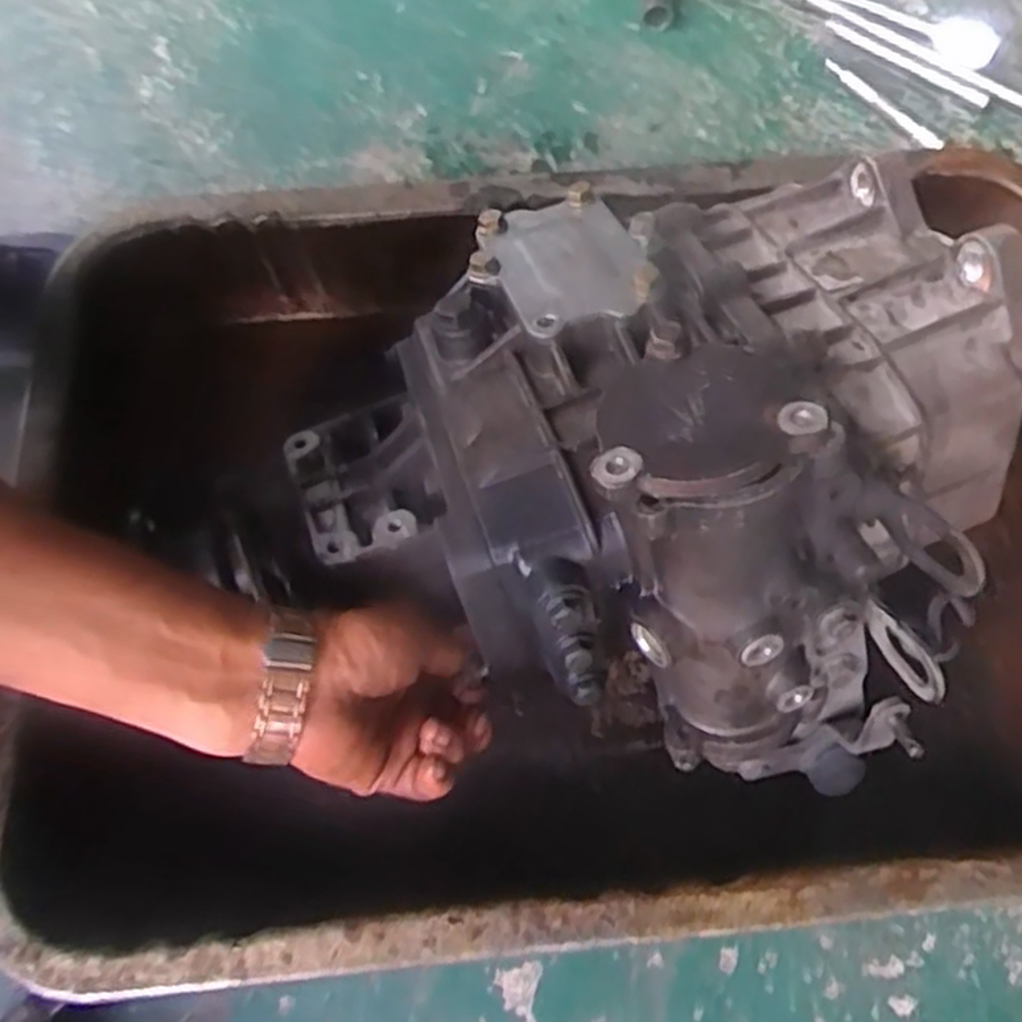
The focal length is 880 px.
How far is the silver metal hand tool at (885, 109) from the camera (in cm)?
72.9
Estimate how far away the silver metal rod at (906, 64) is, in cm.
74.2
